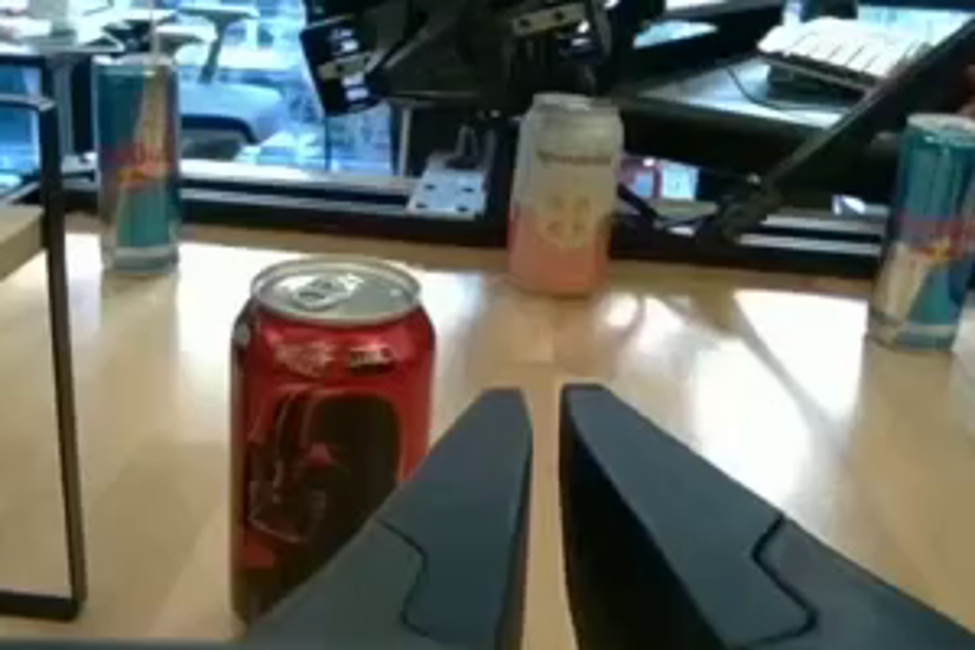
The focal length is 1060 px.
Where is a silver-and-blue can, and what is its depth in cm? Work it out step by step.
Pixel: (953, 141)
Edge pixels: (911, 346), (957, 117)
Apparent size = sqrt((957 - 911)^2 + (346 - 117)^2) = 234 px
Actual size: about 13.9 cm
Depth = focal length * actual size / apparent size = 1060 * 13.9 / 234 = 63.0 cm
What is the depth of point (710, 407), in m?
0.545
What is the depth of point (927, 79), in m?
0.710
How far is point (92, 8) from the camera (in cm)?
253.3
